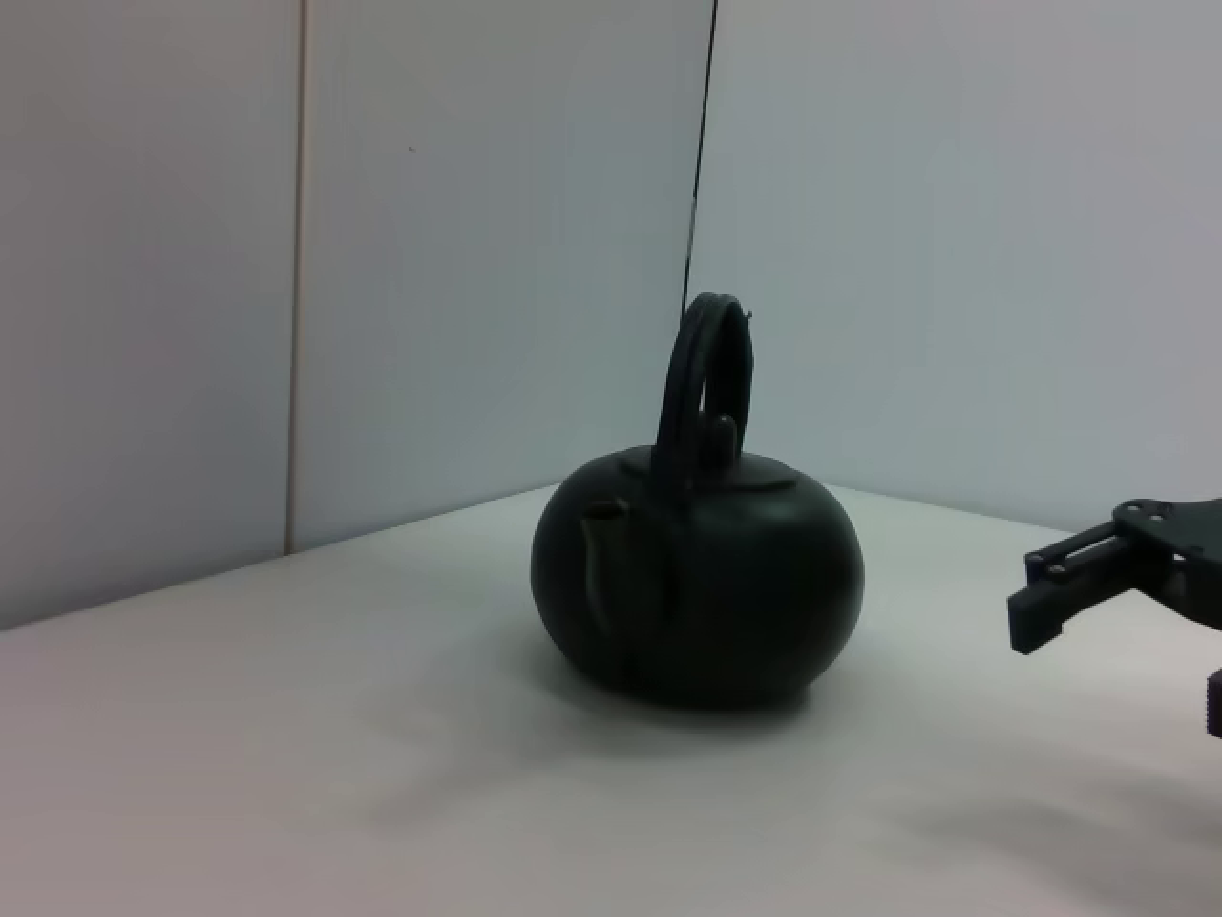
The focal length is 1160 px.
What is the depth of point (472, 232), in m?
0.666
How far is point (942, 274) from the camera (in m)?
0.804
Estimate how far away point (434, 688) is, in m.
0.448
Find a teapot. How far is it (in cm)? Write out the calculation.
Location: (697, 583)
Opposite edges: (611, 452), (853, 626)
Apparent size = sqrt((853 - 611)^2 + (626 - 452)^2) = 298 px
Actual size ≈ 11.7 cm
Depth = focal length * actual size / apparent size = 1160 * 11.7 / 298 = 45.5 cm
